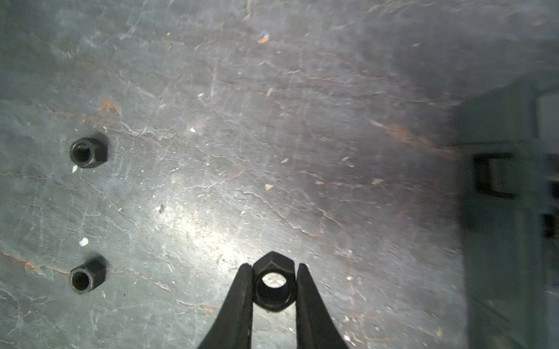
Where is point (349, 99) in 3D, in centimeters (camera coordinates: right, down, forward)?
(6.0, -5.1, 15.8)

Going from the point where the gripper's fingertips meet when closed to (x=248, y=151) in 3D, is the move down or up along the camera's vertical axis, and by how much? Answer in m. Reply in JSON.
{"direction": "up", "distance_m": 0.062}

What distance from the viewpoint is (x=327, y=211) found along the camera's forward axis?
0.162 meters

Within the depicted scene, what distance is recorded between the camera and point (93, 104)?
16.5cm

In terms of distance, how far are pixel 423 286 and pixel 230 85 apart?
223 mm

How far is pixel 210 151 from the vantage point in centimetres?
16.3

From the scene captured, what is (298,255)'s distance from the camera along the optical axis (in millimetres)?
164

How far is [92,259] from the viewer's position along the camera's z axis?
17.0 cm

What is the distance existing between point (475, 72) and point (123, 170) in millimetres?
297

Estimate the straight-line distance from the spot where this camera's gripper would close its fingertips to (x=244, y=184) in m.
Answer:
0.082

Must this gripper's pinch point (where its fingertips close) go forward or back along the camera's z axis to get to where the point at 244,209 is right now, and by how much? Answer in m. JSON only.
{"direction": "forward", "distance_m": 0.070}

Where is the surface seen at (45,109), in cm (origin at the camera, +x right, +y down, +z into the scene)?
(-19.6, -4.6, 16.7)

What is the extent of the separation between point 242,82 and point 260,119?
3.2 cm

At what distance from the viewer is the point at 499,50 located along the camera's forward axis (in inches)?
6.03

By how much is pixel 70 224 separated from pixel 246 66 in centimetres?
19.8

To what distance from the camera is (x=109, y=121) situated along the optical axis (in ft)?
0.542

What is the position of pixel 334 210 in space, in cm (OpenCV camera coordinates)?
(5.0, 3.4, 16.2)

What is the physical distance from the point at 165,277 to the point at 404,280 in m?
0.202

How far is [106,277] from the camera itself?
17.0 centimetres

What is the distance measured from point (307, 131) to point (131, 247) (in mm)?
177

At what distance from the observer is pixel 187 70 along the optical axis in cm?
16.2

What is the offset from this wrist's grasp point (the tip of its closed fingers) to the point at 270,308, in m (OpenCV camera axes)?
(-0.001, 0.008, -0.008)
